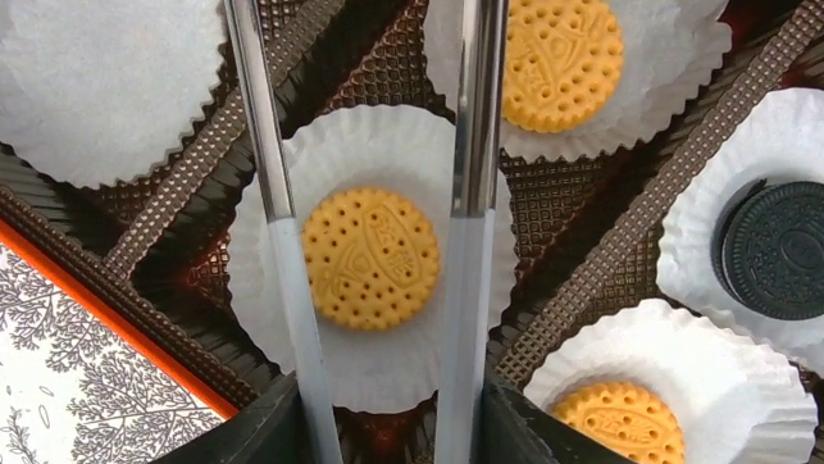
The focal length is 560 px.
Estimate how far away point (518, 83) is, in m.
0.175
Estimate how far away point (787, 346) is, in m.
0.182
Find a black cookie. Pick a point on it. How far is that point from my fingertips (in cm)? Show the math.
Where the fingertips would meet: at (391, 378), depth ≈ 14.9 cm
Black cookie: at (791, 239), depth ≈ 17.9 cm
Ahead = object depth - fingertip depth = 17.9 - 14.9 = 3.0 cm
Right of the fingertips ≈ 13.1 cm
Down from the fingertips ≈ -4.2 cm
Distance = √(ahead² + right² + down²) = √(3.0² + 13.1² + (-4.2)²) = 14.1 cm
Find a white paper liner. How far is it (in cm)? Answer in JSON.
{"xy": [814, 136], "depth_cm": 18.1}
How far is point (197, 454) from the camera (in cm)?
8.9
